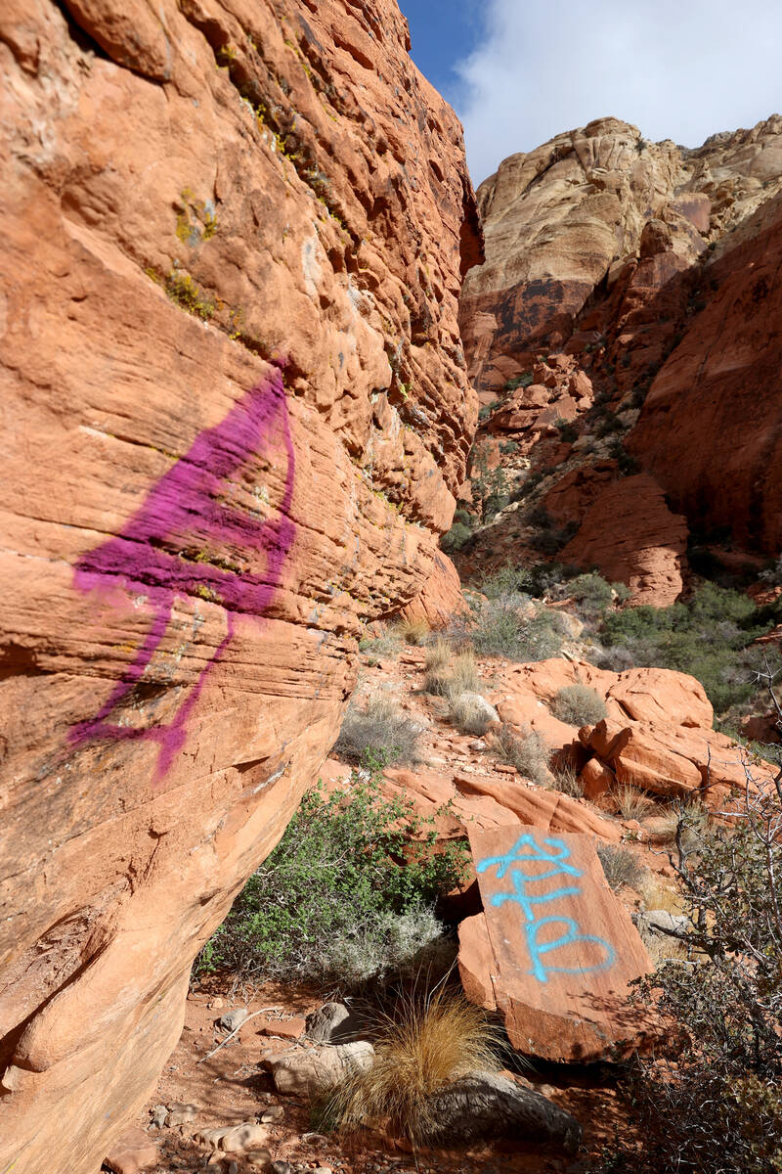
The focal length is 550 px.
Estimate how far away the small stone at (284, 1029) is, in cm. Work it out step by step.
Endpoints: (258, 1029), (304, 1029)
Actual size ≈ 25.3 cm
Apparent size = 304 − 258 = 46 px
Depth = focal length × actual size / apparent size = 550 × 25.3 / 46 = 302.5 cm
